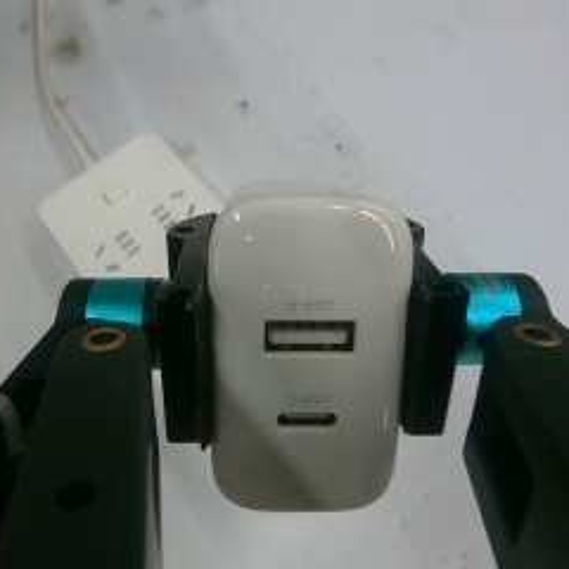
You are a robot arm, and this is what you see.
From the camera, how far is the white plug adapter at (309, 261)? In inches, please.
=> ~3.4 in
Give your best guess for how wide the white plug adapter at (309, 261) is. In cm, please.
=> ~3.3 cm
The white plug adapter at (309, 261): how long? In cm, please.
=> ~5.9 cm
